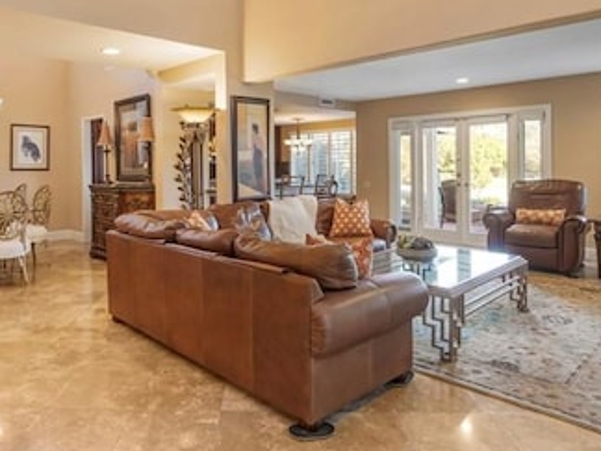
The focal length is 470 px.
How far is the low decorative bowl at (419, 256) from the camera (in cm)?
385.7
